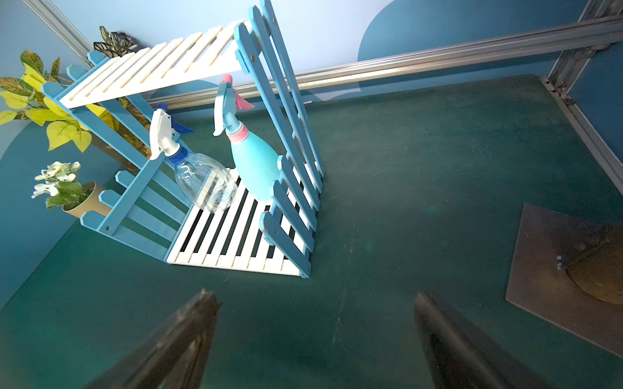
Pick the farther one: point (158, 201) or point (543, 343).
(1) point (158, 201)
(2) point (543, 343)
1
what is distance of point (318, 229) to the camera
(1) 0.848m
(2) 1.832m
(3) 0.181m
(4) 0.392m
4
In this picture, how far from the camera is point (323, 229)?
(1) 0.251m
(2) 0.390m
2
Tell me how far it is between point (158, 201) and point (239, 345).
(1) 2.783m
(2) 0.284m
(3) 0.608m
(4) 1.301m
2
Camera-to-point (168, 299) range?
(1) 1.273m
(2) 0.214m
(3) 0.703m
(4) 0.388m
4
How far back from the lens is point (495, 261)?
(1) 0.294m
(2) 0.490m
1
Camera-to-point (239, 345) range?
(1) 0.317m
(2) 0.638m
1
